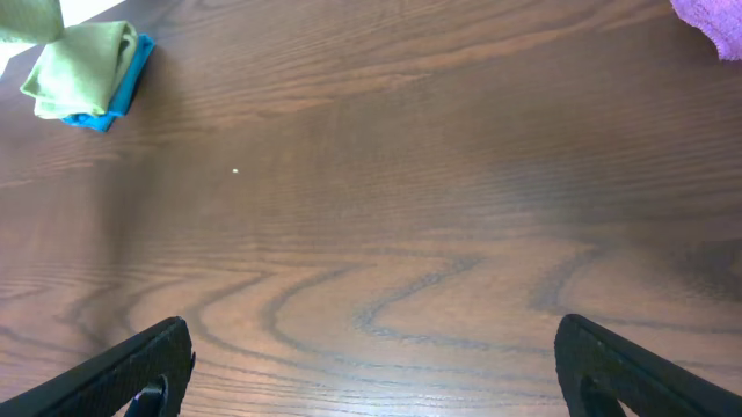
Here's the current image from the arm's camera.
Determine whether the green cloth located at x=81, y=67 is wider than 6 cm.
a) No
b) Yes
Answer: b
